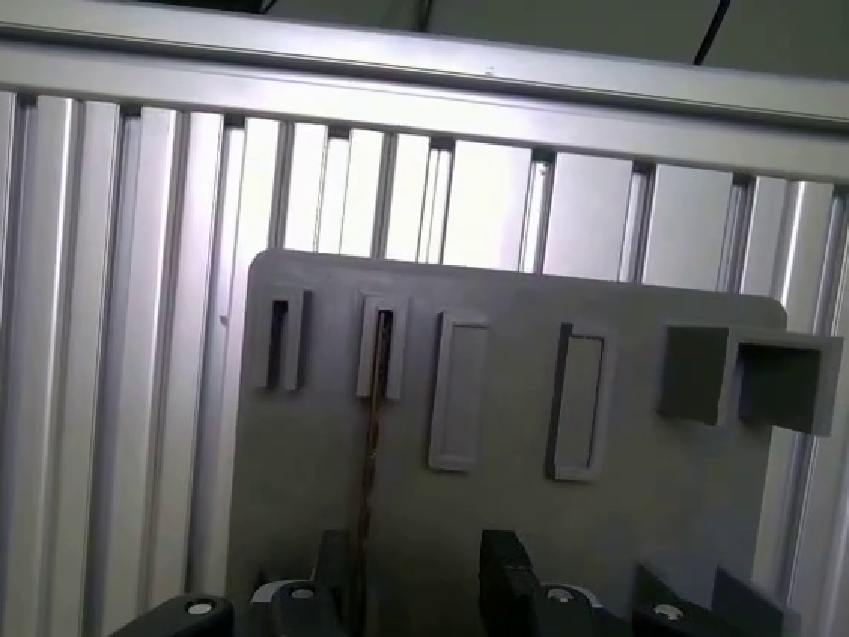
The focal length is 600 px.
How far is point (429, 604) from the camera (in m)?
0.23
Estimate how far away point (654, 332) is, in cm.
22.4
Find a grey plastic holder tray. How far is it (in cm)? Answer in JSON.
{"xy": [593, 417], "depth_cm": 22.1}
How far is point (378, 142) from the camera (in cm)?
22.6
